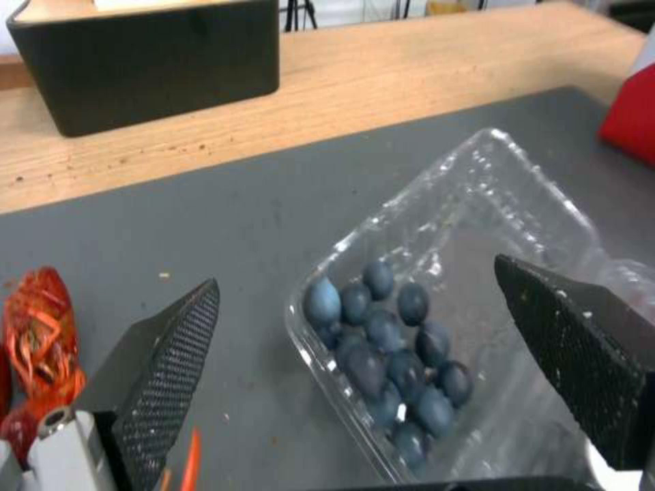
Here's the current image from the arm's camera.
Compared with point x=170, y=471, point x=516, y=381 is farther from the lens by 3.4 cm.
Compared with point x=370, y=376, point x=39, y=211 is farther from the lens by 11.0 cm.
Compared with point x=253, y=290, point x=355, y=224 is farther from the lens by 4.1 cm.
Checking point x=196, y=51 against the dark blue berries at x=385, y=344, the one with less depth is the dark blue berries at x=385, y=344.
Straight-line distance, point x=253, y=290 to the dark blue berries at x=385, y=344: 10.1 cm.
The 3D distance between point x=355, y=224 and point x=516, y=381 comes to 13.8 cm.
